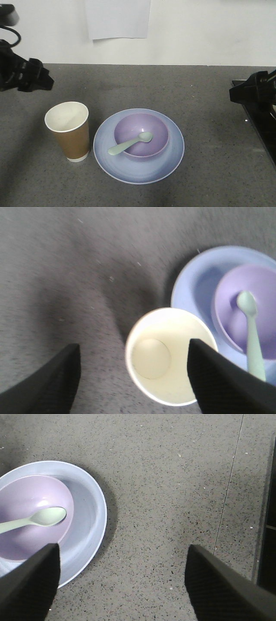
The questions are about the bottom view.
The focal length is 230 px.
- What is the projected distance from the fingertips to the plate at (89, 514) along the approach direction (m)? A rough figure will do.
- 0.24 meters
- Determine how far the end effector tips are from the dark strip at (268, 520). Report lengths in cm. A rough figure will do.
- 30 centimeters
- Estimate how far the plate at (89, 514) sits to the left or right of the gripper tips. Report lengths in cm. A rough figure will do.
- Left by 5 centimeters
